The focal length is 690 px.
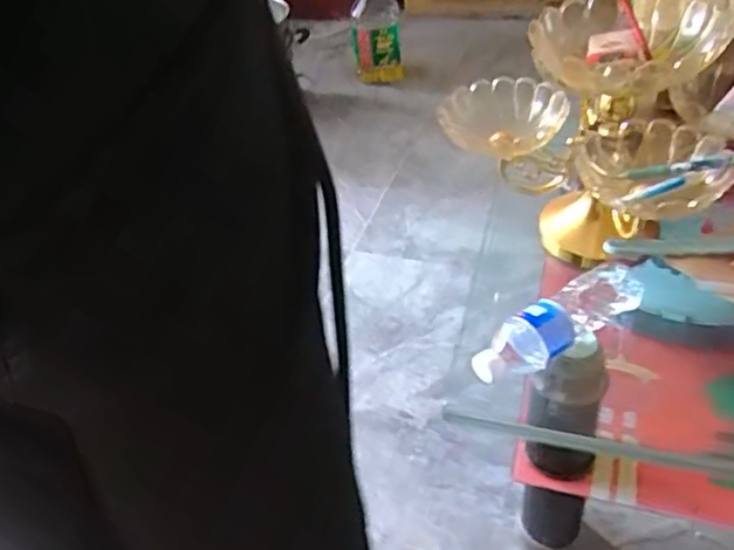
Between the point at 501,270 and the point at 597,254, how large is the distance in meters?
0.61

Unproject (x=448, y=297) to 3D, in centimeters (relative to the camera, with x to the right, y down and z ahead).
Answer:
(17.3, 4.8, 146.7)

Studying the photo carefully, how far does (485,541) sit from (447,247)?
2.275 ft

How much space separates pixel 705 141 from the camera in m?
0.73

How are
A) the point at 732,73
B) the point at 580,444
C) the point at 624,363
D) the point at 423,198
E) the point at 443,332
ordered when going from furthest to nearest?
the point at 423,198 > the point at 443,332 > the point at 624,363 > the point at 732,73 > the point at 580,444

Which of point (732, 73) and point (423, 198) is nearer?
point (732, 73)

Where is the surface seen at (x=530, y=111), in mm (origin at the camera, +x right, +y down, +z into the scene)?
(204, -204, 863)

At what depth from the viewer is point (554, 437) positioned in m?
0.76

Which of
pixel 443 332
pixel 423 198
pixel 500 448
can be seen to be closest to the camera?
pixel 500 448

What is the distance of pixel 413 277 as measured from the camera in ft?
5.07

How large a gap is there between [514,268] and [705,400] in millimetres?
541

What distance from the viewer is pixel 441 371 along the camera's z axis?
1326mm

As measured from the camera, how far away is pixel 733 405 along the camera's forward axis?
0.99 m

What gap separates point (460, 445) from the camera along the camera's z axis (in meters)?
1.22

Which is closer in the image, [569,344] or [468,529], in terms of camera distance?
[569,344]

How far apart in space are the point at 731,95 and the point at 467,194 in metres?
0.85

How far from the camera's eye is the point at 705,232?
2.753ft

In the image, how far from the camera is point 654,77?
2.373 feet

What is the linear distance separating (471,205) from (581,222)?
30.84 inches

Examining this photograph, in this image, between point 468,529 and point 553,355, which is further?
point 468,529

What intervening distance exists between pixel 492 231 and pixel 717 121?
0.82 m

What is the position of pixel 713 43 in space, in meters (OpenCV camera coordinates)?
(0.370, -0.248, 0.746)

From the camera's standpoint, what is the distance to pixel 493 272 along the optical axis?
148.8 centimetres
